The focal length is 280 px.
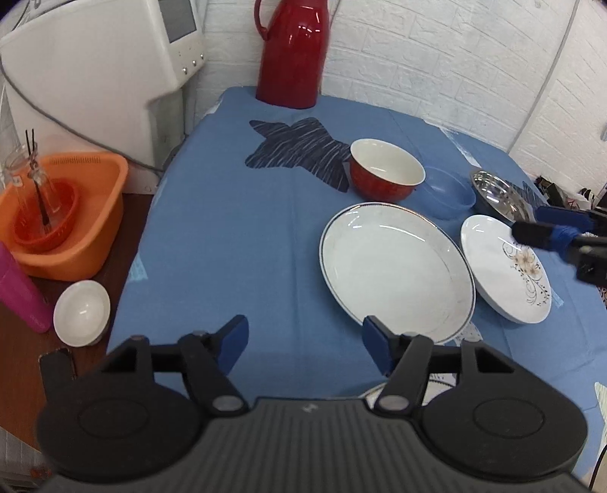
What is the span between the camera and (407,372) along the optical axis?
2.90 inches

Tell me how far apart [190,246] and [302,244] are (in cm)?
12.0

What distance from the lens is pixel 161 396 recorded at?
5.6 centimetres

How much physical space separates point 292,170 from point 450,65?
56.8 cm

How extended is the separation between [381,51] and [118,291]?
759 millimetres

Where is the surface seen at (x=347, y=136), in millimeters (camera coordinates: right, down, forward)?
(63, -218, 501)

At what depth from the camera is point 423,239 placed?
13.20 inches

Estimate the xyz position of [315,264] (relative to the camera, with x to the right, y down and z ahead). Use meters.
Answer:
(0.002, 0.013, 0.295)

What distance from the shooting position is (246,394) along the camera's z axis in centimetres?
20.1

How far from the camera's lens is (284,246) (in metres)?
0.30

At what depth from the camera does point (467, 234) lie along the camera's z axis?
0.35 metres

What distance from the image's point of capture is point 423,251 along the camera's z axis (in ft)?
1.07

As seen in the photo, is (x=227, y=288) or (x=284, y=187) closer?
(x=227, y=288)

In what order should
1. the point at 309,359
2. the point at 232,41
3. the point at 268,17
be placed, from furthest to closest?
the point at 232,41 > the point at 268,17 > the point at 309,359

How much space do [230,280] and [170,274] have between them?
0.06 m

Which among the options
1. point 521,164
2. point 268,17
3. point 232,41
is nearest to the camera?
point 268,17

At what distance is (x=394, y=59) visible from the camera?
0.56 meters

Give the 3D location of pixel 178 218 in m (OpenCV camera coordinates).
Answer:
(-0.153, -0.039, 0.297)

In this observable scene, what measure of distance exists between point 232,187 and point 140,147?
29.4 cm

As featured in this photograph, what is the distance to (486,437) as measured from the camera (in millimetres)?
42

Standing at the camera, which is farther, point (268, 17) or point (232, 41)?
point (232, 41)

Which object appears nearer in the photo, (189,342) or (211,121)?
(189,342)

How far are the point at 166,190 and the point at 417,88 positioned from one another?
65.9 centimetres
